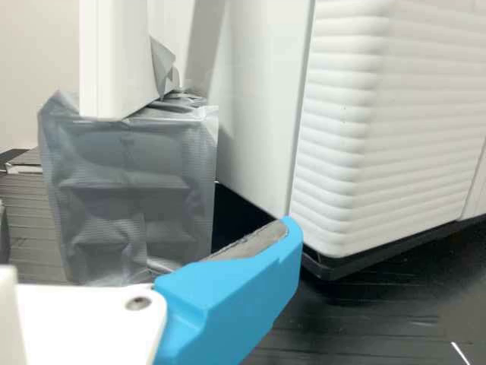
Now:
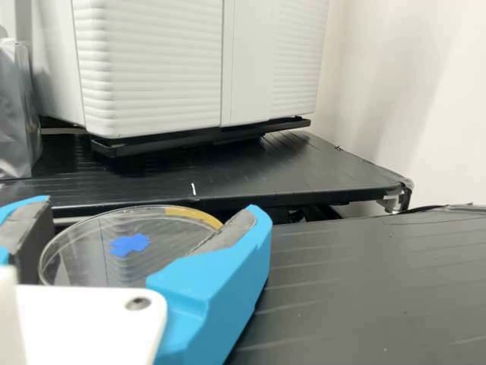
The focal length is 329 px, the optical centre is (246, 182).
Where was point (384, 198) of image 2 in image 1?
out of view
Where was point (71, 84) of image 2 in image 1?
[272, 164]
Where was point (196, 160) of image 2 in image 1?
[413, 267]
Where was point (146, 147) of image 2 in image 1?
[367, 261]
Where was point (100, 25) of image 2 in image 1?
[363, 99]
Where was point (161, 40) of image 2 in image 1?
[432, 112]
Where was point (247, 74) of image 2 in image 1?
out of view
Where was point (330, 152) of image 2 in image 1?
out of view
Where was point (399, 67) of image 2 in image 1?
out of view
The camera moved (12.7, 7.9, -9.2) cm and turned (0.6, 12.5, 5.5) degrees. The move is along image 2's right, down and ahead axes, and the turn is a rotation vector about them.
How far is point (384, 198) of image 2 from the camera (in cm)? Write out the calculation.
In image 1: out of view, so can't triangulate
Estimated depth ~ 30.0 cm
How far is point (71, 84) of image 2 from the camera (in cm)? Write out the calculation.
In image 1: (272, 164)
Lens distortion: small
Corrected for the turn = (272, 164) rotated by (-0.6, -12.5, -5.5) degrees = (198, 168)
Shift in x = 198 - 71 = 127 px
Pixels from centre = 198 - 246 = -48 px
Depth = (focal length * move right - pixels from centre * move ahead) / shift = (329 * 12.7 - (-48) * (-9.2)) / 127 = (4178.3 - 441.6) / 127 = 3736.7 / 127 = 29.4 cm
